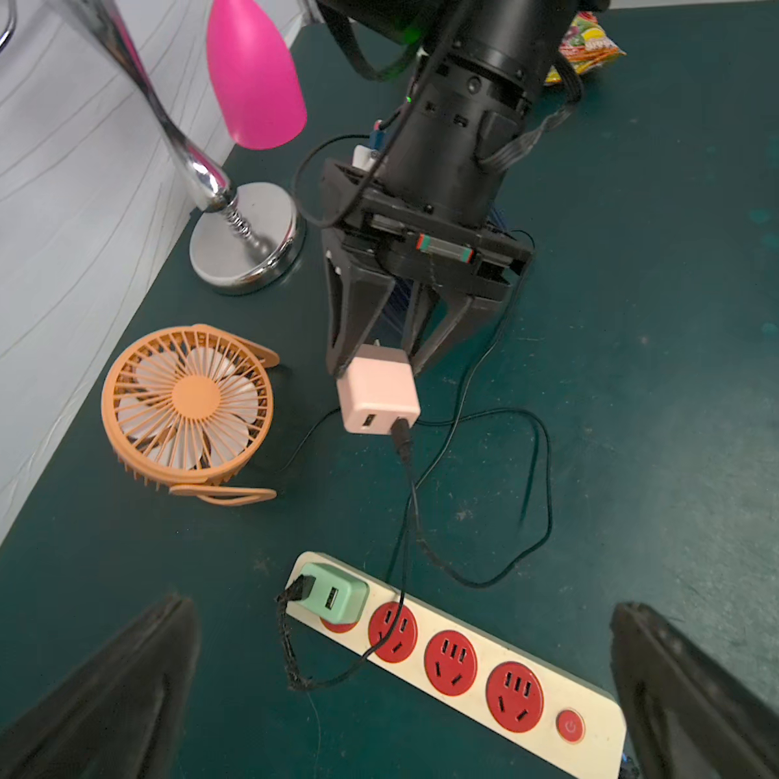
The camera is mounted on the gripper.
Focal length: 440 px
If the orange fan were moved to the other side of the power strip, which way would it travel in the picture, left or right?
right
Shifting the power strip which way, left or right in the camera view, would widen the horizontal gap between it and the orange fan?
right
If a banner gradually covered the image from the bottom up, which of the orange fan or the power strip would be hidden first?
the power strip
